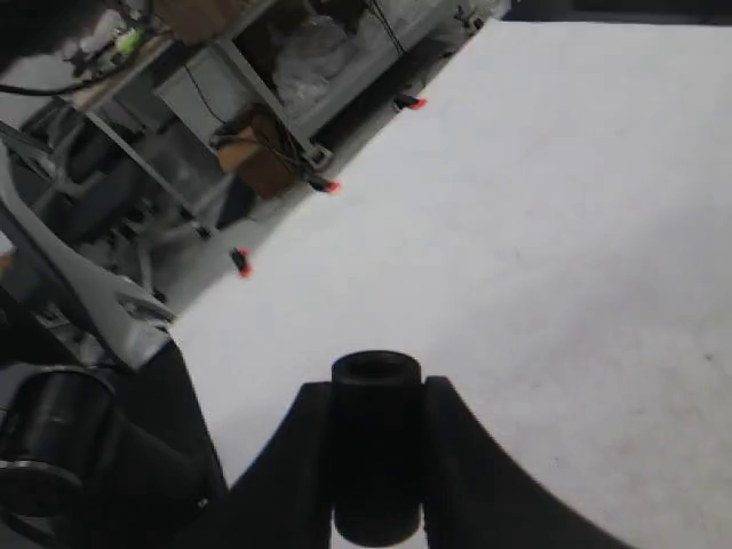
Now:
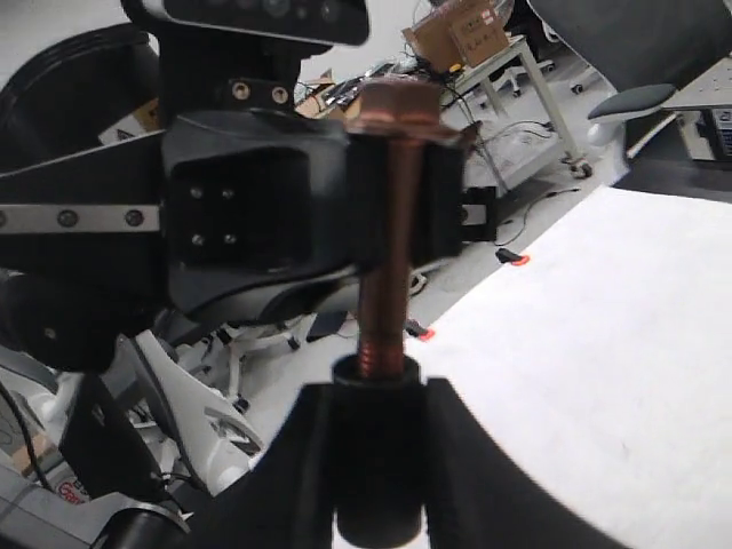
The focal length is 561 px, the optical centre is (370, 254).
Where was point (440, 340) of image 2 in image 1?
[346, 189]
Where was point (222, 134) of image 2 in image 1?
moved
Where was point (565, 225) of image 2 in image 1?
[459, 65]
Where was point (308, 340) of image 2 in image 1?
[217, 227]
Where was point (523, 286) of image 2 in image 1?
[421, 128]
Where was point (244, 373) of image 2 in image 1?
[156, 267]
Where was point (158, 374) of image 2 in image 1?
[60, 266]
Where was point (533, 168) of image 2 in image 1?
[427, 25]
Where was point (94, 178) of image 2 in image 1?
moved
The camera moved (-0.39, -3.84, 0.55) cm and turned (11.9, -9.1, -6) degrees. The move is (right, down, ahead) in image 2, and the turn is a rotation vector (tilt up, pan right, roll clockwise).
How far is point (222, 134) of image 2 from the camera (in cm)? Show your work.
In image 1: it moved, so can't triangulate
Depth: about 12.9 cm
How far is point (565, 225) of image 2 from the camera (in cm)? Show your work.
In image 1: (459, 65)
Lens distortion: small
Without the rotation = (459, 65) rotated by (-11.9, 9.1, 6) degrees = (561, 198)
Shift in y = 198 - 225 = -27 px
Pixels from centre = 198 - 254 = -56 px
Depth = (focal length * move down - pixels from centre * move ahead) / shift = (561 * (-3.84) - (-56) * 0.55) / (-27) = (-2154.24 - (-30.8)) / (-27) = -2123.44 / (-27) = 78.6 cm
